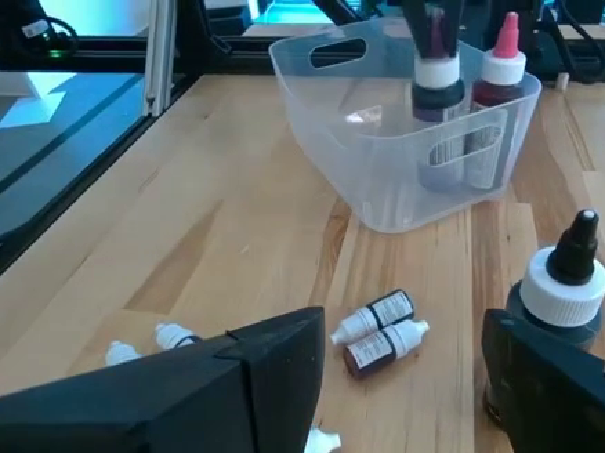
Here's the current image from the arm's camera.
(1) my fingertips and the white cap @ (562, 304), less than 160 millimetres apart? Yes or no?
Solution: Yes
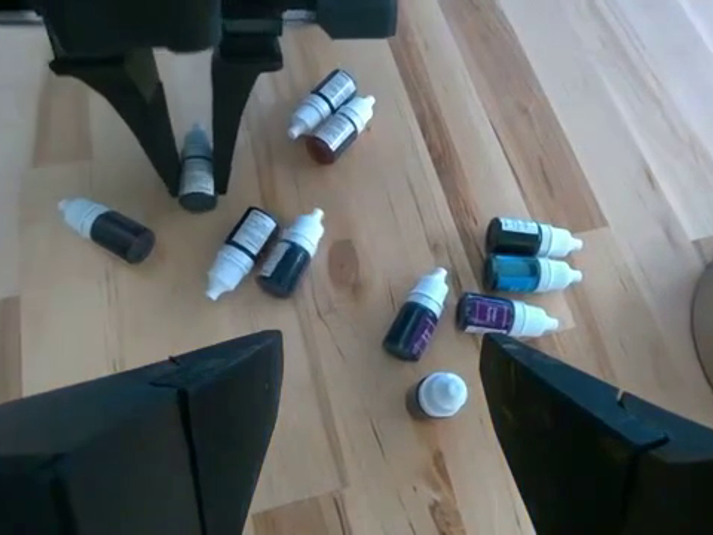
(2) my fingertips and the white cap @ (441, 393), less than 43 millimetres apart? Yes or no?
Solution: No
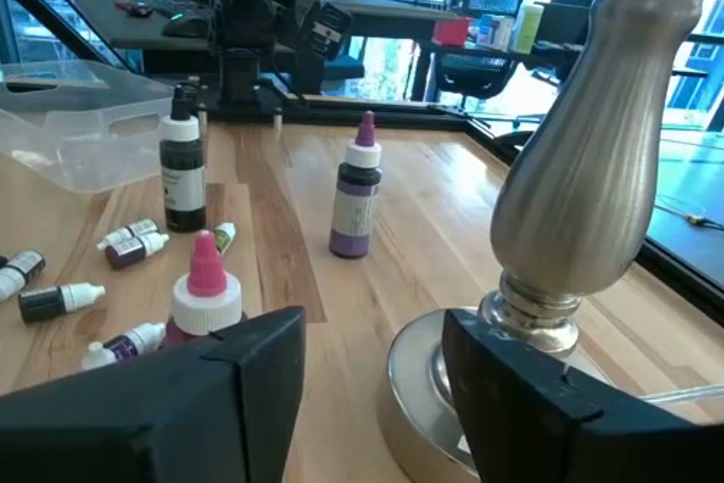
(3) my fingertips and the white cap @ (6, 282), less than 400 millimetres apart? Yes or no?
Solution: Yes
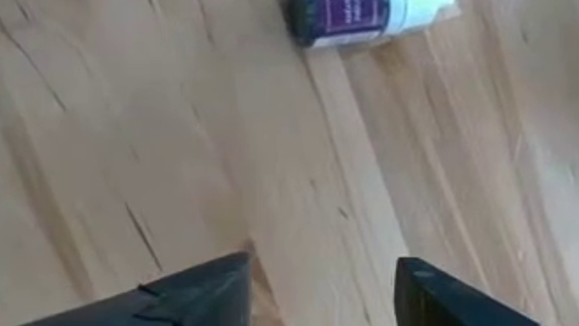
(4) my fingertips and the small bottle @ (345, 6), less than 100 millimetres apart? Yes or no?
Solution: Yes
